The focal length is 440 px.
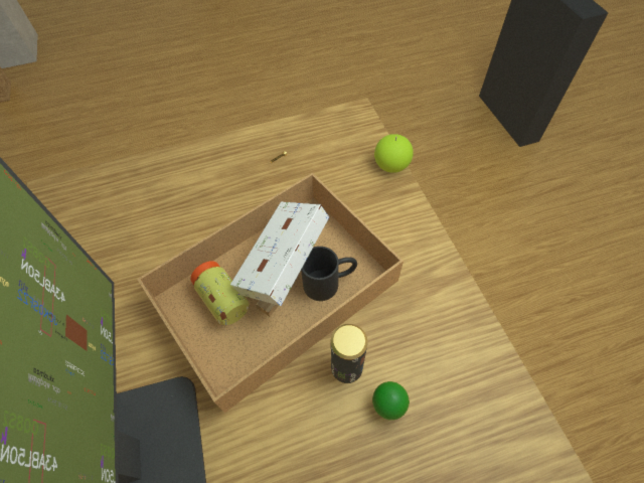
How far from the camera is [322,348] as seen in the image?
0.762 m

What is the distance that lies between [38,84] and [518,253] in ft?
7.649

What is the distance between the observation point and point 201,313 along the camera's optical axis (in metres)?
0.800

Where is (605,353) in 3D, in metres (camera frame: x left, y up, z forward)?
(-0.892, -0.353, 1.392)

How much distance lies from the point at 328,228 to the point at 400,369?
0.309 meters

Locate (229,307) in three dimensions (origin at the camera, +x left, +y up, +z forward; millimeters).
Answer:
(154, -110, 740)

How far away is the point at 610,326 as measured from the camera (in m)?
1.439

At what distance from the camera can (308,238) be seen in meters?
0.744

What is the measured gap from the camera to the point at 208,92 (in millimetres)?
2115

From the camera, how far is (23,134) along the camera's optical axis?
78.23 inches

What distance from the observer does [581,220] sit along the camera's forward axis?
1.666 meters

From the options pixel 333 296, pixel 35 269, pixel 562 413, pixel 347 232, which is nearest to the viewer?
pixel 35 269

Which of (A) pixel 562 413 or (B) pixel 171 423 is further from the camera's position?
(A) pixel 562 413

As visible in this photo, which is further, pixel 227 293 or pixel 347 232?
pixel 347 232

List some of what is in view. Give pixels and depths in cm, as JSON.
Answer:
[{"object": "mug", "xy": [321, 268], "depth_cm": 83.2}, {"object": "can", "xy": [348, 352], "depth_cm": 62.1}, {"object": "box", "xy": [280, 252], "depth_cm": 73.3}, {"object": "jar", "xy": [218, 293], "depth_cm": 75.2}]

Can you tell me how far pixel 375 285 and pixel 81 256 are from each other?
45.3 cm

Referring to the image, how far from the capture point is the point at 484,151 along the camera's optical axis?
1867 millimetres

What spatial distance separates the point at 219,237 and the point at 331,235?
218 millimetres
